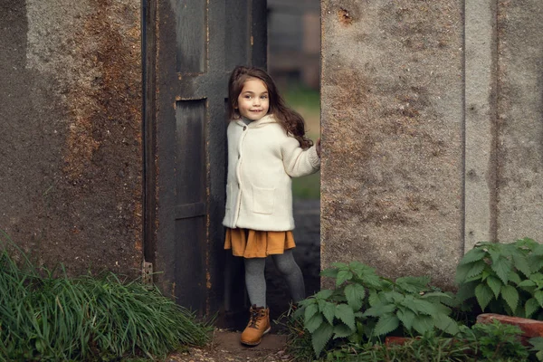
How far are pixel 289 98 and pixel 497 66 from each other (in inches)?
670

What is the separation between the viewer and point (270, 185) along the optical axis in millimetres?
5207

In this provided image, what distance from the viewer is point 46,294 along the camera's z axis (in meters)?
4.79

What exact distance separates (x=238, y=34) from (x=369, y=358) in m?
2.21

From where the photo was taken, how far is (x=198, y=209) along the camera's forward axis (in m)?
5.43

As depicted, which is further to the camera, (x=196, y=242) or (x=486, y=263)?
(x=196, y=242)

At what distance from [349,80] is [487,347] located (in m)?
1.56

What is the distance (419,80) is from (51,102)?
2077mm

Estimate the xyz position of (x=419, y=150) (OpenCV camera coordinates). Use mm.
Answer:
(768, -157, 4836)

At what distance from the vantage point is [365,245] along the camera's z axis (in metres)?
4.97

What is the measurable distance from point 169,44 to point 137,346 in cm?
164

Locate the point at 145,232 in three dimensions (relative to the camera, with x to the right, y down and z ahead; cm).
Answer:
(-71, 29, 522)

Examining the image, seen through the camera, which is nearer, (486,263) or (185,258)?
(486,263)

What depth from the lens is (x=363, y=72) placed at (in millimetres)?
4895

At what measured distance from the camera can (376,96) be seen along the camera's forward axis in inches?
192

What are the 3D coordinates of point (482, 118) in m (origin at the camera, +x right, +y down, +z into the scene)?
(1.06, -0.32, 4.69)

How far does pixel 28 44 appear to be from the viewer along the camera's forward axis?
533 centimetres

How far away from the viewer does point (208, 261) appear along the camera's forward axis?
217 inches

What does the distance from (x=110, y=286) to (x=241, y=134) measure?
112cm

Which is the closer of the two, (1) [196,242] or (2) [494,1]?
(2) [494,1]

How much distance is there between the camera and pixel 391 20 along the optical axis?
482cm
